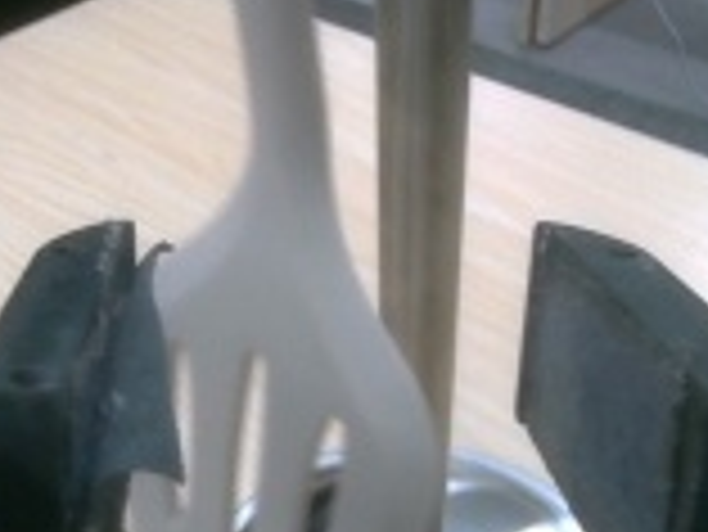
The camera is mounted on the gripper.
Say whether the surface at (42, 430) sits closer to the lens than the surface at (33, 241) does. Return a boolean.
True

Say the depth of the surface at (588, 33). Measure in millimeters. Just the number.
2221

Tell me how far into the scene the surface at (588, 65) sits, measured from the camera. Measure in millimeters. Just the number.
2121

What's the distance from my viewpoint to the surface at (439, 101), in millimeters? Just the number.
209

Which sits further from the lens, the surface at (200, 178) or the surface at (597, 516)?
surface at (200, 178)

